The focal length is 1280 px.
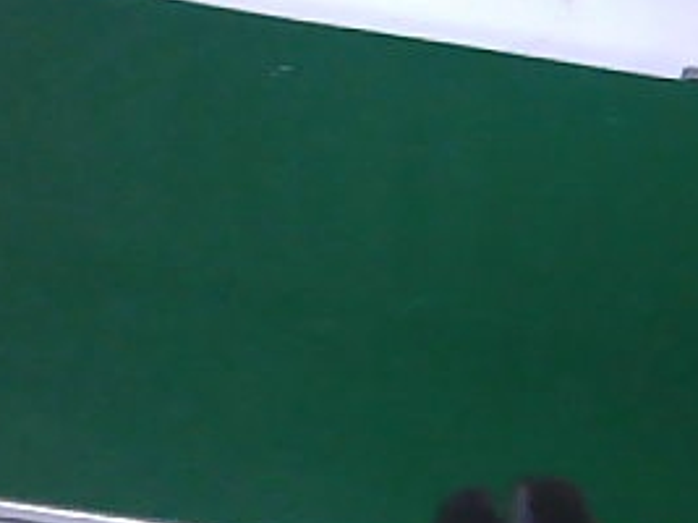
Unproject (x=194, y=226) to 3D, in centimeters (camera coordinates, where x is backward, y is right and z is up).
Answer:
(-32.5, -3.8, 0.9)

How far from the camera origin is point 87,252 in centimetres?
32.1

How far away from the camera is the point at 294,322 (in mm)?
310

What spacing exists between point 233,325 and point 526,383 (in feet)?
0.231

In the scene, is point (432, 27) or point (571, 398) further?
point (432, 27)

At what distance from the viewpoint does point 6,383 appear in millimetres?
303

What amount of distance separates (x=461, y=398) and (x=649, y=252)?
6.4cm

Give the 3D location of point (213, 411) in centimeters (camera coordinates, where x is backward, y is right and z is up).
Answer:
(-29.8, -3.0, -3.4)

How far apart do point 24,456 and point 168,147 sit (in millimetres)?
87

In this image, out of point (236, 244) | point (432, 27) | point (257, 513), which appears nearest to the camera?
point (257, 513)

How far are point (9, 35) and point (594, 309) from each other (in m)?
0.172

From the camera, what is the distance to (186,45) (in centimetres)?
35.5

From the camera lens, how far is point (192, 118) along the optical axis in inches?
13.49

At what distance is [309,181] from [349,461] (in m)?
0.077

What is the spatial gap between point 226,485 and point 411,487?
0.041 metres

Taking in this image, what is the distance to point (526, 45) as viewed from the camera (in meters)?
0.446

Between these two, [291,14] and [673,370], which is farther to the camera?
[291,14]

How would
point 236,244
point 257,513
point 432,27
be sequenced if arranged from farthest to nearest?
1. point 432,27
2. point 236,244
3. point 257,513

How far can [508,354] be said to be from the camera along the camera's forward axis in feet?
1.001

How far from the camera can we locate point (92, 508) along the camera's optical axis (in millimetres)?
288

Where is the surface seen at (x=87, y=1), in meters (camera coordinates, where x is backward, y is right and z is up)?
(-0.364, -0.071, 0.071)

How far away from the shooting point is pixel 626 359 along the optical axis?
0.304m

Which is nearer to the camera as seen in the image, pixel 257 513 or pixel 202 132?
pixel 257 513
